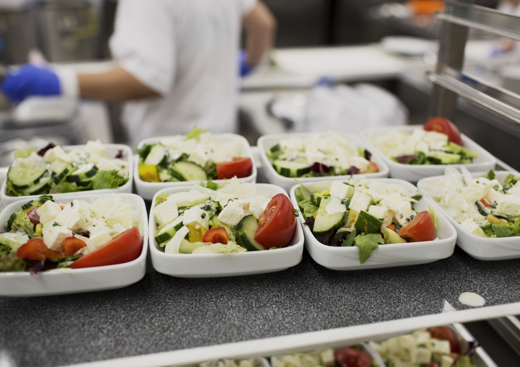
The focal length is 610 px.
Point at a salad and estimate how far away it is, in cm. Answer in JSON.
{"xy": [222, 219], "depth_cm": 51.8}
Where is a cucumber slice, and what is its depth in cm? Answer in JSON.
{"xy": [26, 176], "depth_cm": 58.6}
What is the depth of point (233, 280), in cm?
51.7
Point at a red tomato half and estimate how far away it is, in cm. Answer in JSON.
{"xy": [114, 251], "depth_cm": 48.4}
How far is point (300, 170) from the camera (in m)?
0.620
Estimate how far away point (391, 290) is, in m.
0.507
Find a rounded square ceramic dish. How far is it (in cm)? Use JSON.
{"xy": [384, 250], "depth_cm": 50.3}
